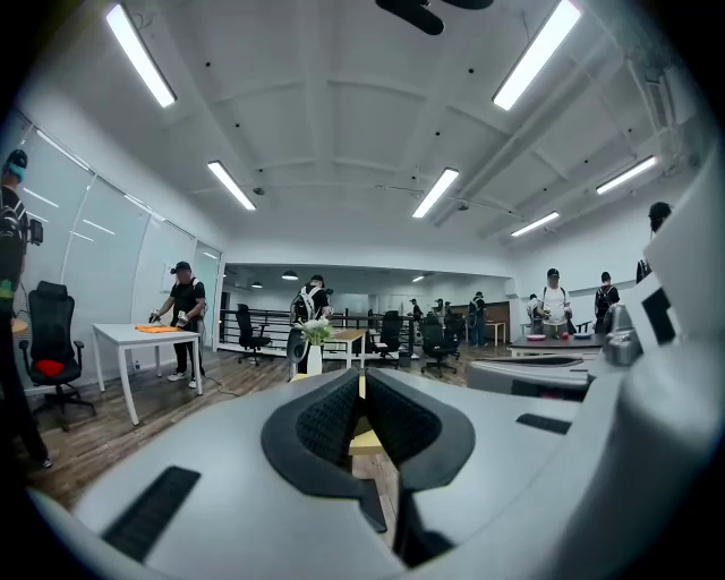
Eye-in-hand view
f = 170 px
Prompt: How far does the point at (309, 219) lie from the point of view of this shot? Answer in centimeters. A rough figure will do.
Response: About 407 centimeters.

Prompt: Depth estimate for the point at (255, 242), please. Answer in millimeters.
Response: About 3841 millimeters.

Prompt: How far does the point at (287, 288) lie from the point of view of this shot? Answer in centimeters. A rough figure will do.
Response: About 523 centimeters.

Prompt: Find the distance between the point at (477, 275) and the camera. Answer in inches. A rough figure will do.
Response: About 180 inches.

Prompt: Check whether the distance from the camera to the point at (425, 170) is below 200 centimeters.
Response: No.

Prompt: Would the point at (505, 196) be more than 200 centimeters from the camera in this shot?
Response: Yes.

